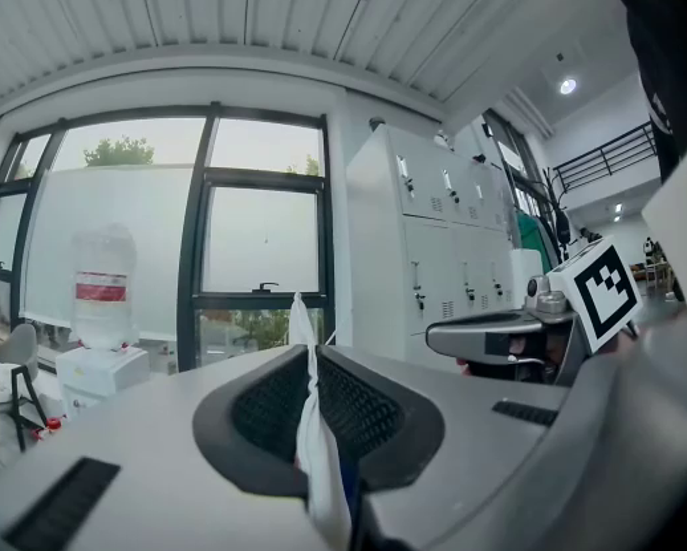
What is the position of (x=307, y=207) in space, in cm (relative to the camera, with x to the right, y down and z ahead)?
(-26.9, -51.0, 143.6)

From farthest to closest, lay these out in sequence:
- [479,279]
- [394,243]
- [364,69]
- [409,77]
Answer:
[409,77]
[364,69]
[479,279]
[394,243]

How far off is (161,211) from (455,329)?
5.495 feet

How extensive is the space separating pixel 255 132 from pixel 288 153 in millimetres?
358

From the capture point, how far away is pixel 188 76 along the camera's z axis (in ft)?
2.54

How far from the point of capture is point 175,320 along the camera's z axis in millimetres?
1057

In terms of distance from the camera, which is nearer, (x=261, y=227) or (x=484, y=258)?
(x=484, y=258)

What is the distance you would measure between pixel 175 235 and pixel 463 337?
1.56 metres

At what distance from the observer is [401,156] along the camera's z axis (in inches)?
32.24

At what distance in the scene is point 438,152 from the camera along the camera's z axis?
0.94 meters

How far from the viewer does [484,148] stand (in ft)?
7.12

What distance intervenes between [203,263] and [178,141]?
3.503ft

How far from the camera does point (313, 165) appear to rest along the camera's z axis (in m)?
1.50

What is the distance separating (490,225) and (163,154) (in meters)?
2.35

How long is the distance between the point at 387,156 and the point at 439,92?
72.59 inches

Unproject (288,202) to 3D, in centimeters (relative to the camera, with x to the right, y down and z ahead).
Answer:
(-40.1, -54.0, 137.9)

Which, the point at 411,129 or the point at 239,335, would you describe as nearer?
the point at 239,335

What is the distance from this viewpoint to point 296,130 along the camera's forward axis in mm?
1466

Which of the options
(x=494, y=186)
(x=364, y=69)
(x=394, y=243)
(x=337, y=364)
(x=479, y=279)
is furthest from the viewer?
(x=364, y=69)

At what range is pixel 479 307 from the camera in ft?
3.15

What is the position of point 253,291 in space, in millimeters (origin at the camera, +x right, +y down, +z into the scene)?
(-593, 117, 1261)

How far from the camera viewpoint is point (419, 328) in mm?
787

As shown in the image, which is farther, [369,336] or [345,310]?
[345,310]
